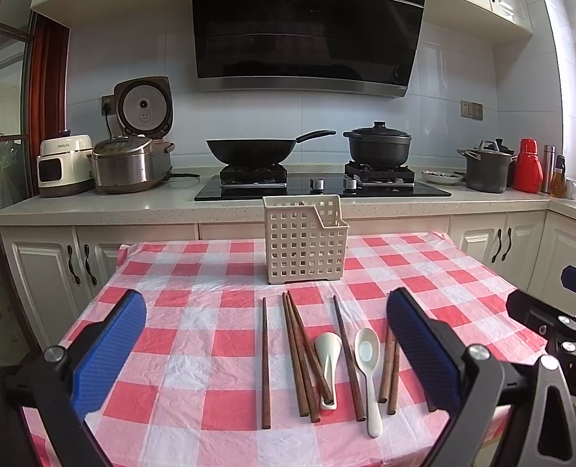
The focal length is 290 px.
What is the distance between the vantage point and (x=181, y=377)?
0.31m

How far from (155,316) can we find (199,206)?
1.193ft

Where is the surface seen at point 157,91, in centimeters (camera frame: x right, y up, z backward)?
(-52.5, 57.3, -100.5)

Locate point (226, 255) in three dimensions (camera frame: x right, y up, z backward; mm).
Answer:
(-142, -53, -668)

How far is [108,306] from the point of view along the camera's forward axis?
43.1 centimetres

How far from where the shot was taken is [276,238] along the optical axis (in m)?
0.51

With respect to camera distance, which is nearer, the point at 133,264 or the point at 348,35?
the point at 133,264

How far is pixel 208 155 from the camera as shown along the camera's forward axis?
124.3 centimetres

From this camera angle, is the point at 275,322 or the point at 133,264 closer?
the point at 275,322

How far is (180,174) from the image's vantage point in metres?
1.19

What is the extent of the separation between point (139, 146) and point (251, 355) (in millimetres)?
790

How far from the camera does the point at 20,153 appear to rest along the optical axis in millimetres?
969

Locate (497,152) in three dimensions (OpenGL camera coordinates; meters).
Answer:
(0.814, 0.290, -0.886)

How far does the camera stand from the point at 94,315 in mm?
399

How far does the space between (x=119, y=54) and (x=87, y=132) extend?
0.42m

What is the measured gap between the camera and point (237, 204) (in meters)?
0.73

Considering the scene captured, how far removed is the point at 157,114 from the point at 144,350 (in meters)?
1.03

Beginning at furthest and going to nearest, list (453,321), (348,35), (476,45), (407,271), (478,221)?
(476,45), (348,35), (478,221), (407,271), (453,321)

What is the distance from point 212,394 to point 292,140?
2.692 feet

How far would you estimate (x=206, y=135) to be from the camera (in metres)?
1.21

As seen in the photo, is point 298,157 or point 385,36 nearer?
point 385,36

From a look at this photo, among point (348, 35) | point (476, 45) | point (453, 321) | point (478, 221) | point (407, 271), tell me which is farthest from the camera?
point (476, 45)

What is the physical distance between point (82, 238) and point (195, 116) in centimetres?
74.3
